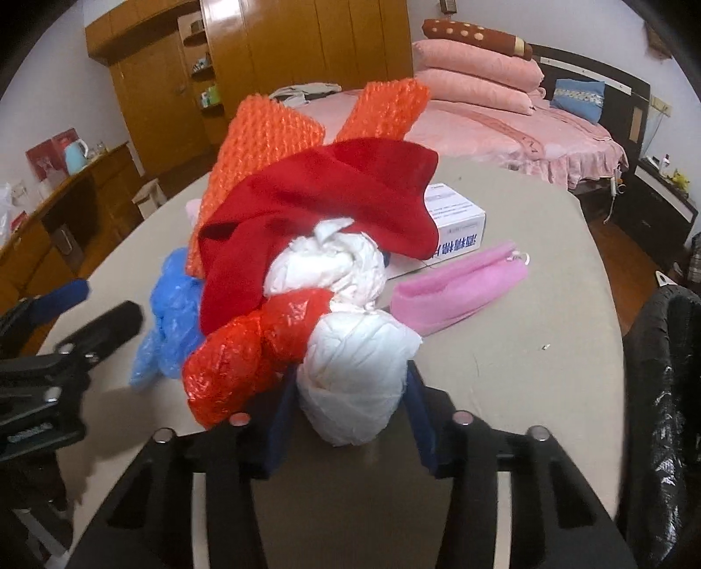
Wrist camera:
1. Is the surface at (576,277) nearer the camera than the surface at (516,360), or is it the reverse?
surface at (516,360)
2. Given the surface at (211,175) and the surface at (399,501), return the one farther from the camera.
surface at (211,175)
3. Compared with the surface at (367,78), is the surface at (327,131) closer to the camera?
Yes
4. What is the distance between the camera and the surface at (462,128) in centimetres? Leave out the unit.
61.4
